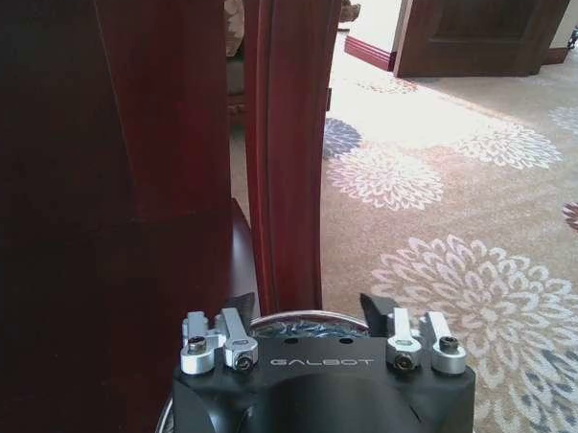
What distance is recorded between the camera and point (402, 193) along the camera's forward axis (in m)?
1.017

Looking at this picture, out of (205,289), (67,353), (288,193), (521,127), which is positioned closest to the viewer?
(288,193)

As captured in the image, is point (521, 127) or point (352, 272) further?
point (521, 127)

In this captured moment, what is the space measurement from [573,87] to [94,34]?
226.1 centimetres

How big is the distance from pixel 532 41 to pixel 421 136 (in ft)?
3.861

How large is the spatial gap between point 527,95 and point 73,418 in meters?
2.081

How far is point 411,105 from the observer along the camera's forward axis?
154.8 centimetres

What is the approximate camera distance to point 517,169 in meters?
1.167

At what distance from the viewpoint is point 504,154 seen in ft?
4.072

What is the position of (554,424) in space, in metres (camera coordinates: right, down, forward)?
(0.392, 0.308, 0.544)

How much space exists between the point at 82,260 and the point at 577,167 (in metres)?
1.434

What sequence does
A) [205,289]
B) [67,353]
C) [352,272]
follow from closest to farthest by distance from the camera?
[67,353]
[205,289]
[352,272]

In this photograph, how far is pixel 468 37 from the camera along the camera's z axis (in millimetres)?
1798

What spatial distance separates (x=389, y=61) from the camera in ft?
6.196

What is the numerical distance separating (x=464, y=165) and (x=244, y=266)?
0.842 meters

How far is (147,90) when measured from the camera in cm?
62.1

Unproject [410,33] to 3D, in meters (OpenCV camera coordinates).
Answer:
(0.559, -0.844, 1.714)

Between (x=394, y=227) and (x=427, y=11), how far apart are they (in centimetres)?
127.6

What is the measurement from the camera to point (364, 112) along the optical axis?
146.4cm

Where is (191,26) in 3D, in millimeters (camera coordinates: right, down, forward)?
(-156, -303, 596)

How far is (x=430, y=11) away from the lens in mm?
1675

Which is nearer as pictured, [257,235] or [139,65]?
[257,235]

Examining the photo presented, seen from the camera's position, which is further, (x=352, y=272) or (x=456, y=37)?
(x=456, y=37)
